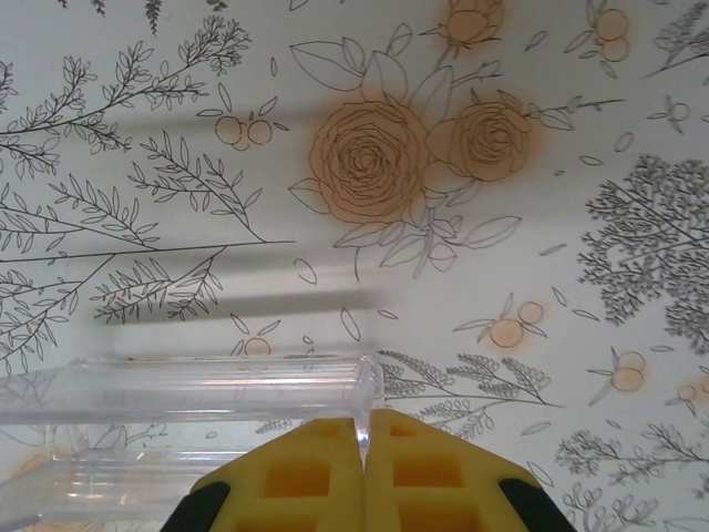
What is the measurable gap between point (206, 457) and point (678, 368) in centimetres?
17.7

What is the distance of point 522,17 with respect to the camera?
139 millimetres

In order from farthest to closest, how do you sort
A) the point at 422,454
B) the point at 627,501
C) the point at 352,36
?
the point at 627,501
the point at 352,36
the point at 422,454

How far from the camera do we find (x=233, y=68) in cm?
14.3

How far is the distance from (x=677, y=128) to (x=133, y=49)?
18.4 cm

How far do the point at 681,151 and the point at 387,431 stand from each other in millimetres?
140

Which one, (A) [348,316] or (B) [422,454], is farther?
(A) [348,316]

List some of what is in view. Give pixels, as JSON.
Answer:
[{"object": "clear plastic box", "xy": [166, 405]}]

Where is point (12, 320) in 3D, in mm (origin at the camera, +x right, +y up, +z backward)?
(-126, -20, -156)

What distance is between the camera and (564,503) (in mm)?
163

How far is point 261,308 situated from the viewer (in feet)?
0.506

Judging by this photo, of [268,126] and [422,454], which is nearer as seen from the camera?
[422,454]

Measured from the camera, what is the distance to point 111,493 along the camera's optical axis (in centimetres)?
17.1

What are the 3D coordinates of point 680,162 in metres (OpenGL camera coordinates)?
(0.109, 0.035, -0.145)

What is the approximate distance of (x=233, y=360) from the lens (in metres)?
0.157

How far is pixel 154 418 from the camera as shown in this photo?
0.161m

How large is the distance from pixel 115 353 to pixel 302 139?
0.103 metres

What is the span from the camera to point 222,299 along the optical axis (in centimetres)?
15.4
